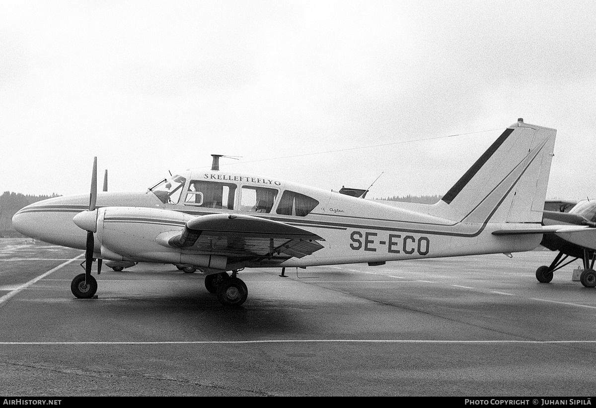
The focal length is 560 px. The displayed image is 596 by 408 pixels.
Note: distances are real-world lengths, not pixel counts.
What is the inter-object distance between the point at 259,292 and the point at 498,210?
617 cm

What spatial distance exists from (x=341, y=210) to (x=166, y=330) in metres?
5.29

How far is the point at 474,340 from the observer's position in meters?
7.95

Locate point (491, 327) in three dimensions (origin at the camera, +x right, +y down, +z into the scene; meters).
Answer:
(3.17, 2.03, 9.16)

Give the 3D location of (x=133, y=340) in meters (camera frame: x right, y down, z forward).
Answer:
(-2.16, 1.81, 7.38)

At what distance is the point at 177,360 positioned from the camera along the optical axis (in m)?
6.29

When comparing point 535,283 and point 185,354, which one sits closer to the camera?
point 185,354

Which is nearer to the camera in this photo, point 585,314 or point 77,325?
point 77,325

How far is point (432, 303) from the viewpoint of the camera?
12.3 metres

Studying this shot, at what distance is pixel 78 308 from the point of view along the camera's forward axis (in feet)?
33.5

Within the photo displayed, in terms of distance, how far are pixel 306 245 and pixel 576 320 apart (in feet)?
16.5

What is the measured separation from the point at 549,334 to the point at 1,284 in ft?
41.7

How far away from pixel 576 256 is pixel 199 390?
15.9m

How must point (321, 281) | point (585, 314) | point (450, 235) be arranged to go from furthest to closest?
point (321, 281), point (450, 235), point (585, 314)

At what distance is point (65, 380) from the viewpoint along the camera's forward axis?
5.27 meters

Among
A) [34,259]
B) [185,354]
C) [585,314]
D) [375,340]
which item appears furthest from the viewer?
[34,259]

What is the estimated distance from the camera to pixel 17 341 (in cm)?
710

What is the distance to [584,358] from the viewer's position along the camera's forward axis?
6.84 meters

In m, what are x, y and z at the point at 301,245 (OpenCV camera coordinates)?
(0.07, 0.80, 10.76)

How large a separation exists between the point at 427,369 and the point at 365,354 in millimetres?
966

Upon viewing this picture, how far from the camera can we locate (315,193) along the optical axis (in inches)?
486

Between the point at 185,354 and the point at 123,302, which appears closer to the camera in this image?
the point at 185,354

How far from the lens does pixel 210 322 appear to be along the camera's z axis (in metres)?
9.09
